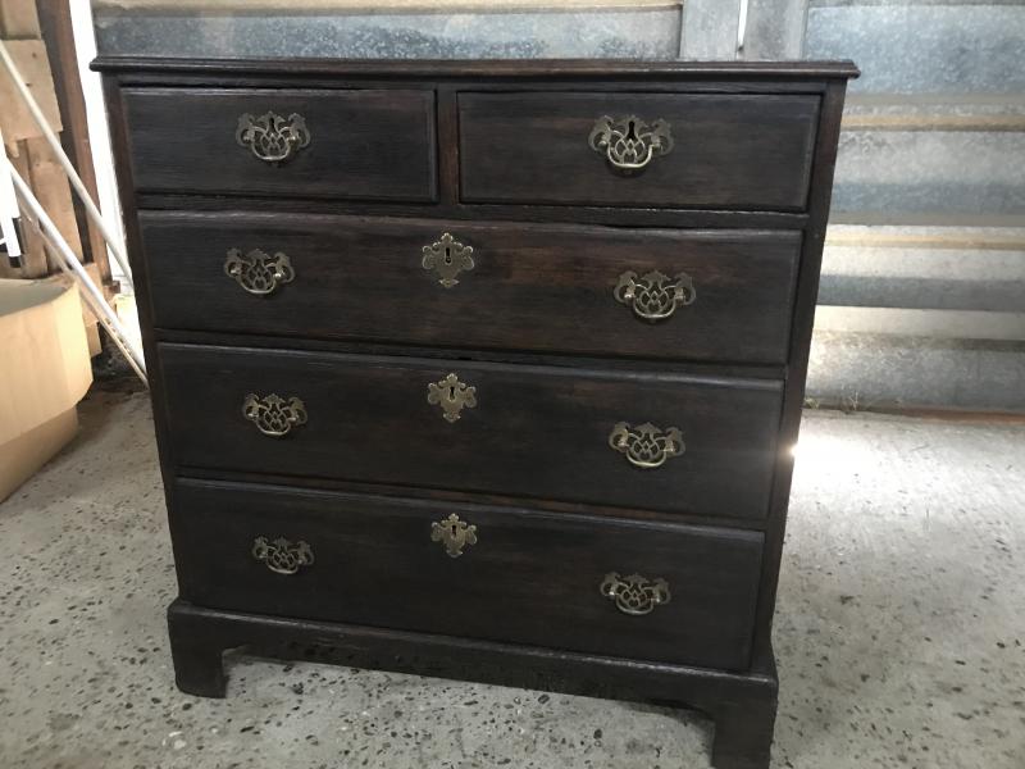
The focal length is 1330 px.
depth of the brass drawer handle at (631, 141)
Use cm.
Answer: 163.1 cm
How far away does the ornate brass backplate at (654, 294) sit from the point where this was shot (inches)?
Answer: 66.4 in
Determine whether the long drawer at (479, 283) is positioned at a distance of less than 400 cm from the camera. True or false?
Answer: true
